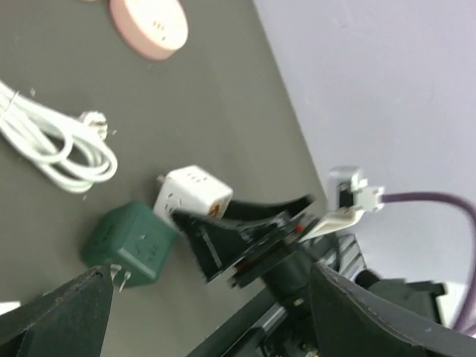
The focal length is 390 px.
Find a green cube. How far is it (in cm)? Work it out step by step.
Pixel: (132, 238)
Edges: (98, 225), (165, 262)
Span in pixels = sqrt((165 - 98)^2 + (262 - 225)^2) = 77 px
Physical span ≈ 7.2 cm
Distance from the camera = focal length * physical span / span in pixels = 390 * 7.2 / 77 = 36.5 cm
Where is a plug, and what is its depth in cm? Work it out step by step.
Pixel: (188, 188)
Edges: (155, 203), (227, 186)
Span in pixels = sqrt((227 - 155)^2 + (203 - 186)^2) = 74 px
Physical span ≈ 7.9 cm
Distance from the camera = focal length * physical span / span in pixels = 390 * 7.9 / 74 = 41.6 cm
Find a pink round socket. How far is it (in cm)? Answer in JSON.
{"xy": [149, 15], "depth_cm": 45.7}
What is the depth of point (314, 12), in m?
0.72
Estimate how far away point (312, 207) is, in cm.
71.6
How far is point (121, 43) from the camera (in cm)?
45.5
